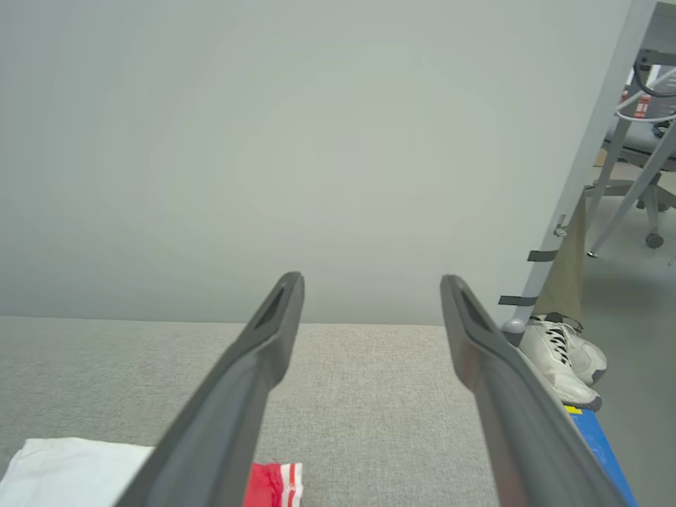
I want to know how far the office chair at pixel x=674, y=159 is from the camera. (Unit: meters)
The office chair at pixel x=674, y=159 lies at roughly 1.287 m from the camera.
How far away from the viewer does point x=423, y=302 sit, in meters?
Along the camera's viewing axis, point x=423, y=302 is 0.589 m out.
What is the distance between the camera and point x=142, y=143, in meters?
From where the picture was taken, point x=142, y=143 is about 0.480 m away.
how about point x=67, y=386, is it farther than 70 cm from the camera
No
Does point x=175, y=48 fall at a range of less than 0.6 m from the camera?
Yes
